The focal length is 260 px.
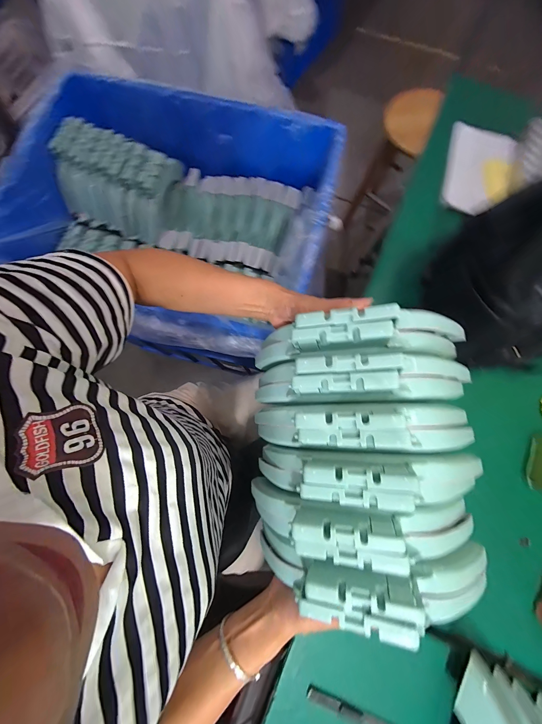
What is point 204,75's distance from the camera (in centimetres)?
91.5

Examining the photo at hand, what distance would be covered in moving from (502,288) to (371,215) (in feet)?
4.02

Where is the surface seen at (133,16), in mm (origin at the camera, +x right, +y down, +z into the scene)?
(-404, -1016, 766)

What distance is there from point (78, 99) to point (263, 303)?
2.447 ft

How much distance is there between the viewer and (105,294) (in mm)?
275

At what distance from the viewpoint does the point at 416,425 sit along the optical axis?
0.841ft

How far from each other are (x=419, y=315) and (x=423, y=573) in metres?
0.25

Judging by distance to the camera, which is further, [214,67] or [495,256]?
[214,67]

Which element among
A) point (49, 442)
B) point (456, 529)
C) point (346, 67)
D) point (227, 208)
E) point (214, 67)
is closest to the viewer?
point (49, 442)

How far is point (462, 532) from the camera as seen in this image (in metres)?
0.27

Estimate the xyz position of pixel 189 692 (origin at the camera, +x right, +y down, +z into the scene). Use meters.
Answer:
(-0.086, 0.350, 0.276)

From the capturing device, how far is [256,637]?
283mm

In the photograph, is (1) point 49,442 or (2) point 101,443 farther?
(2) point 101,443

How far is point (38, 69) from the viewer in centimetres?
112.2

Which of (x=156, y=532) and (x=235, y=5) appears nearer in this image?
(x=156, y=532)

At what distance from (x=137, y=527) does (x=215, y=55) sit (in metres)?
1.33

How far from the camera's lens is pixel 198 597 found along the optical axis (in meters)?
0.24

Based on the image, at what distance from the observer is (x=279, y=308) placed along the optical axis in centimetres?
32.3

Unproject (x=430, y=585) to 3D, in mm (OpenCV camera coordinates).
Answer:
(148, 207, 241)

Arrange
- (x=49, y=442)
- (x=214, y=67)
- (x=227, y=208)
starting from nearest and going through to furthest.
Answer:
(x=49, y=442) < (x=227, y=208) < (x=214, y=67)

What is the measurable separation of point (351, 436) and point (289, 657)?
36.2cm

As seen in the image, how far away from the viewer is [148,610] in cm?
21.3

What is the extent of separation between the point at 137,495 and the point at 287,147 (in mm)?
785
